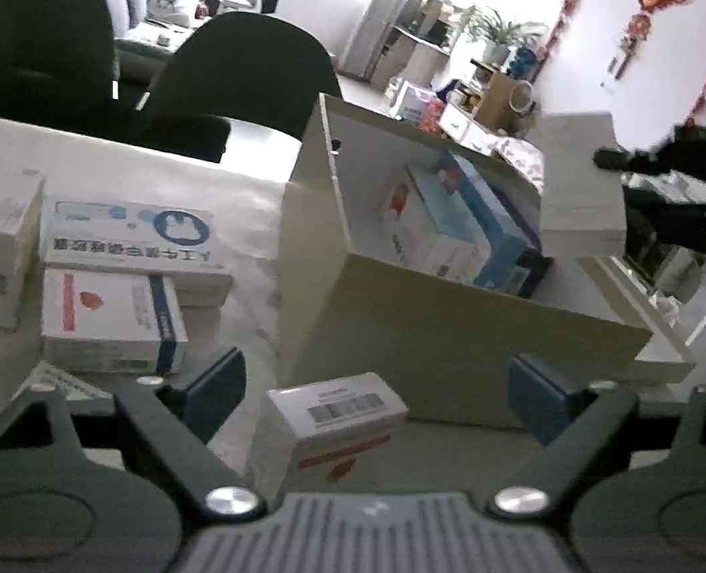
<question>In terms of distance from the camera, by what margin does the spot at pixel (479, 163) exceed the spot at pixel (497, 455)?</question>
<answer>0.207 m</answer>
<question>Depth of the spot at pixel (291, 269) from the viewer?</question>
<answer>0.344 m</answer>
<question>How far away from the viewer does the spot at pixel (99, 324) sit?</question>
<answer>0.241 m</answer>
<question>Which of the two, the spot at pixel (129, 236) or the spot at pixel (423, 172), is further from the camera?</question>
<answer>the spot at pixel (423, 172)</answer>
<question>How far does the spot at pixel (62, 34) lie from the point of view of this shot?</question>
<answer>0.827 m</answer>
